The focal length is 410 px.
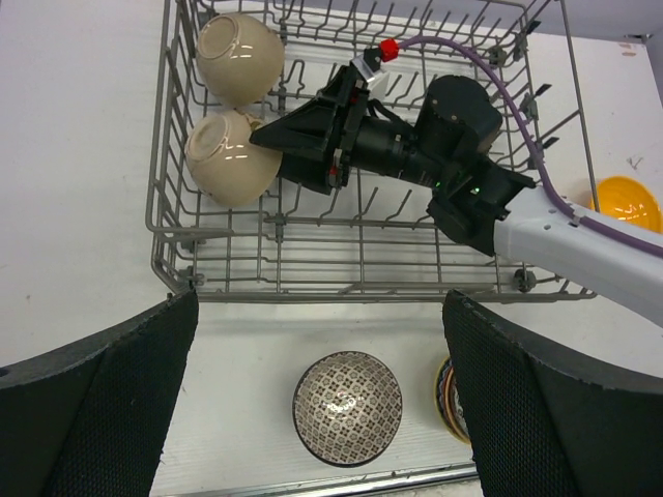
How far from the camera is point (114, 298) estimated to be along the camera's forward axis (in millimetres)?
492

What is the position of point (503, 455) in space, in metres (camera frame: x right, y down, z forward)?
(0.041, 0.050, 0.098)

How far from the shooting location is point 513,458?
0.094 meters

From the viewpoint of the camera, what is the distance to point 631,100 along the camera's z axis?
0.748 metres

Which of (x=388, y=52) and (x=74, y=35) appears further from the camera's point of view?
(x=74, y=35)

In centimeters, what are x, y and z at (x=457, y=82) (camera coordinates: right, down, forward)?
(10.5, -15.0, 35.4)

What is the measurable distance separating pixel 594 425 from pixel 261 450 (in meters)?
0.484

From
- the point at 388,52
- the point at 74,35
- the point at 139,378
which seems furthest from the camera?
the point at 74,35

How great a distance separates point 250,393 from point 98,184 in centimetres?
33.3

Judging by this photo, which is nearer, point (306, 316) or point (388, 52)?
point (388, 52)

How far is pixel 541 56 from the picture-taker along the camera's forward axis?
2.401 ft

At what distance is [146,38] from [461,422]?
0.674 metres

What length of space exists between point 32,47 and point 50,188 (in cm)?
21.3

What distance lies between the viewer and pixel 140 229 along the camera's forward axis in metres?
0.517

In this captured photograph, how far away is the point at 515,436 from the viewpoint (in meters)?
0.093

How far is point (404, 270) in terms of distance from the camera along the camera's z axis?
568mm

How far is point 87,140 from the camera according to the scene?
53.3 centimetres
